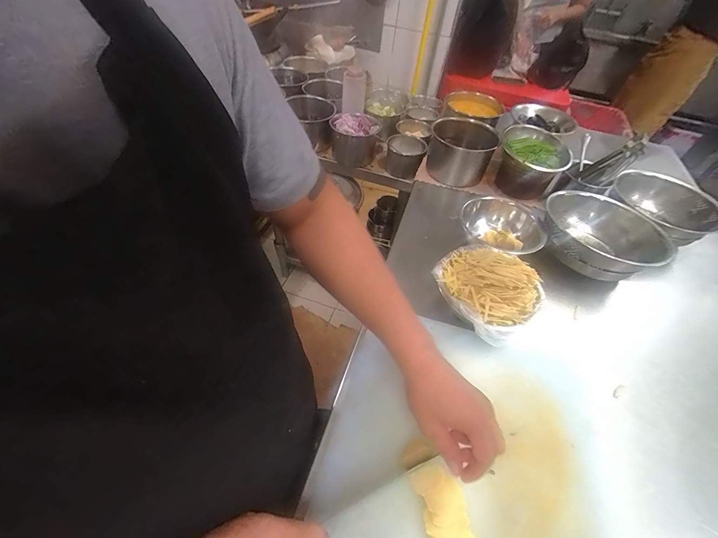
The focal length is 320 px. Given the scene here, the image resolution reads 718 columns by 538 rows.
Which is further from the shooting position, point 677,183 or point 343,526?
point 677,183

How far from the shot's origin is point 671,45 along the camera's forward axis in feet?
5.560

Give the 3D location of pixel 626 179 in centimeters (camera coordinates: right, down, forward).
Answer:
(68.3, -23.0, 80.5)

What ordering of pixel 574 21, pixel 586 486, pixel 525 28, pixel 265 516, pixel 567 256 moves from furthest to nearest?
pixel 525 28
pixel 574 21
pixel 567 256
pixel 586 486
pixel 265 516

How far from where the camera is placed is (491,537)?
0.357 metres

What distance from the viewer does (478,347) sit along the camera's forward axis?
49.9 cm

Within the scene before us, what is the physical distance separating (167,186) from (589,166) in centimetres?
90.6

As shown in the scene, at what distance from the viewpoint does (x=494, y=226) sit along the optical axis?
2.256 ft

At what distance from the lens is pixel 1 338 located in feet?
0.456

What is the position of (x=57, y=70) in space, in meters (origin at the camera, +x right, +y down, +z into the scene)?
(-0.129, -0.085, 0.135)

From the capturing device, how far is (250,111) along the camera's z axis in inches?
9.75

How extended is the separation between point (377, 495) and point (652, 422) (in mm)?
434

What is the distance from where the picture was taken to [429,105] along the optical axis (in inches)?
45.90

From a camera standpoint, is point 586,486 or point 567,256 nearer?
point 586,486

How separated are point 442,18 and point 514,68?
573 millimetres

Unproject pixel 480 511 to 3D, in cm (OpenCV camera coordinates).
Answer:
(14.3, 28.5, 36.9)

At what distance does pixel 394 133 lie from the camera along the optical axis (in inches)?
40.18

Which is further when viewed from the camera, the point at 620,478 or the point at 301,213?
the point at 620,478

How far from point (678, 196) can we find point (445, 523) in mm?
908

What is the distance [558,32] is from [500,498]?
2.178 meters

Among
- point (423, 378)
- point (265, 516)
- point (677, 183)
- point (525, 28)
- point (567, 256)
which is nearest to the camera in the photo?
point (265, 516)

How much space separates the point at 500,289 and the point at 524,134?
536 mm

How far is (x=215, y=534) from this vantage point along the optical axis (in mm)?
250
